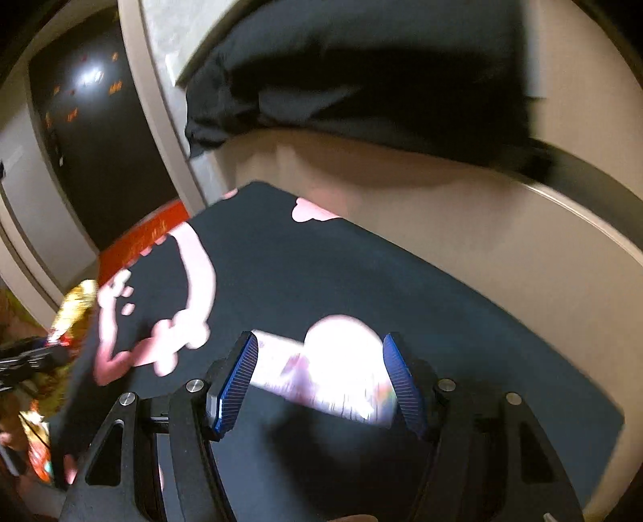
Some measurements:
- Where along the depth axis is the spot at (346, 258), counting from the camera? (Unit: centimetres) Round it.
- approximately 22 cm
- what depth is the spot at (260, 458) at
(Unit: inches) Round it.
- approximately 5 in
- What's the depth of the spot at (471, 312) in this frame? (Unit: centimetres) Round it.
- approximately 16 cm
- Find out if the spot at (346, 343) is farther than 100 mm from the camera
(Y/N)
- Y
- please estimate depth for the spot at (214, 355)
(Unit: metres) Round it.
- approximately 0.18 m
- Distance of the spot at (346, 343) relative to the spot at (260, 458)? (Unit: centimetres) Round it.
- approximately 10 cm
